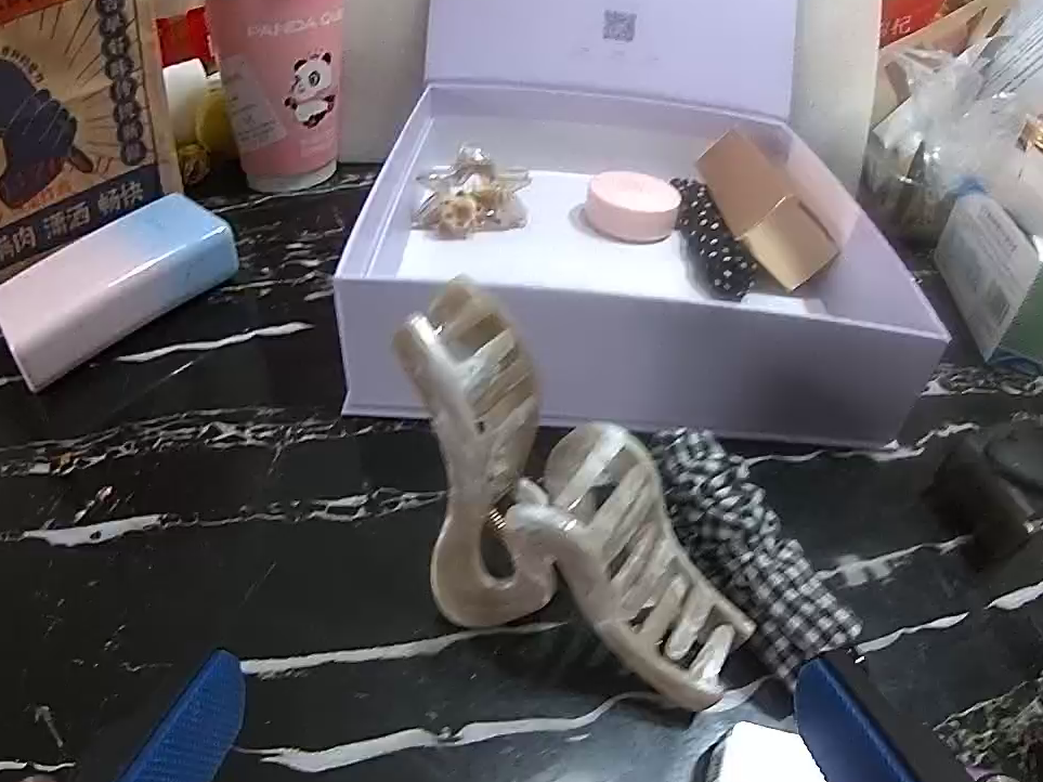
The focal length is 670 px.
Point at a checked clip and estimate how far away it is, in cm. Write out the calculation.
Pixel: (744, 547)
Edge pixels: (705, 577), (780, 521)
Apparent span = sqrt((780 - 705)**2 + (577 - 521)**2) = 94 px
Real span ~ 2.7 cm
Depth = focal length * real span / apparent span = 670 * 2.7 / 94 = 19.2 cm
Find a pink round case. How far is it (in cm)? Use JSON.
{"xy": [628, 206], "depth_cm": 32.0}
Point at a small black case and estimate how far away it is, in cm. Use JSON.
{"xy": [988, 486], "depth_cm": 20.5}
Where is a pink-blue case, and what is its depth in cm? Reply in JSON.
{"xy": [116, 288], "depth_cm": 24.8}
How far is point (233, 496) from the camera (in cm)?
21.5
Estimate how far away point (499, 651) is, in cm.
18.5
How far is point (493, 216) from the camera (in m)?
0.329
